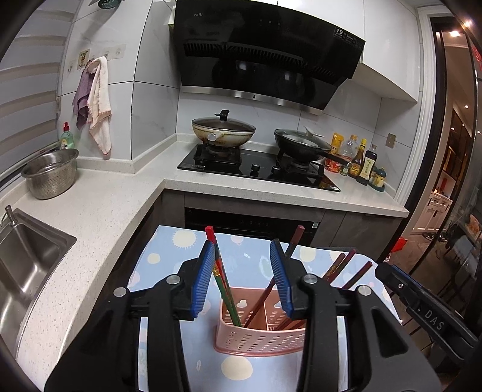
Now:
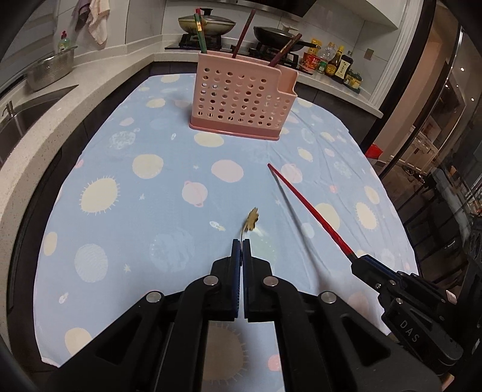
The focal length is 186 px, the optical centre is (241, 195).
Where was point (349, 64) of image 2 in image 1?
[374, 161]
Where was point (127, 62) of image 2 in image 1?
[132, 200]
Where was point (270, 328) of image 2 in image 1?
out of view
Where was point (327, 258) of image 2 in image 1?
out of view
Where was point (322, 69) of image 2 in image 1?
[346, 171]
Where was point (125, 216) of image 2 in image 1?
out of view
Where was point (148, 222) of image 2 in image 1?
out of view
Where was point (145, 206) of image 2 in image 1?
out of view
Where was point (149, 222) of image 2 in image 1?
out of view
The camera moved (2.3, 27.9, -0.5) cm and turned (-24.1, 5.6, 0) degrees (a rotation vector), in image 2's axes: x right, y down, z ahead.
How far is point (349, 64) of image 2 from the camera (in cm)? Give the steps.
Match in image 1: (374, 161)
Lens distortion: too large to triangulate
Depth ≈ 83.4 cm
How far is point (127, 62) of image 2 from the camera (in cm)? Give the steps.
Match in image 1: (132, 200)
Lens distortion: too large to triangulate
Depth ≈ 42.0 cm
